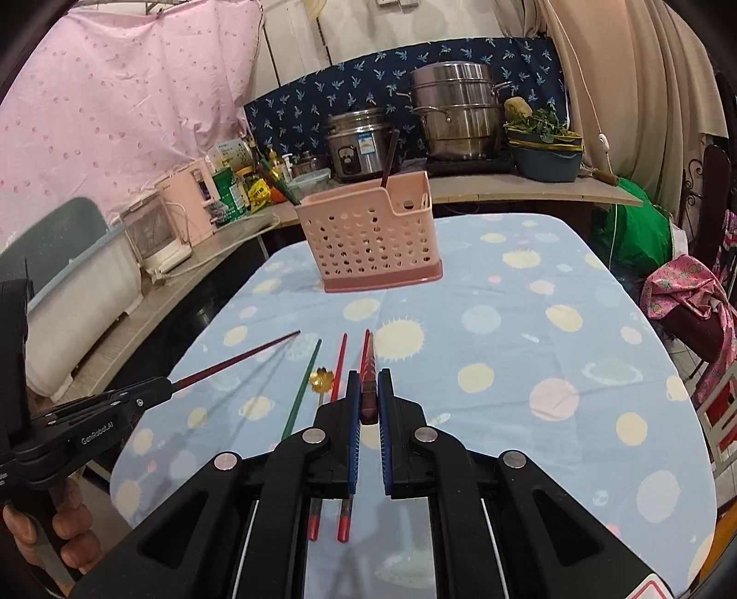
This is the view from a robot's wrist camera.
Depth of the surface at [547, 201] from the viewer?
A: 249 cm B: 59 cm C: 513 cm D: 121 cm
B: 59 cm
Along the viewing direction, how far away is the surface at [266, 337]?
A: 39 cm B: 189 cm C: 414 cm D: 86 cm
A: 39 cm
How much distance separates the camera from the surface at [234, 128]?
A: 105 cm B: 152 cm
A: 105 cm
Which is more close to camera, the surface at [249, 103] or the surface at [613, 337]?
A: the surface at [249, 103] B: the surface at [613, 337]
B: the surface at [613, 337]
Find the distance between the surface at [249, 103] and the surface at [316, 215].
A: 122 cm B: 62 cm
A: 122 cm
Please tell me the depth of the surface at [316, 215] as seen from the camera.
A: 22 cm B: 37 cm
B: 37 cm
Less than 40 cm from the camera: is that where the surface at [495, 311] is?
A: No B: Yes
B: Yes
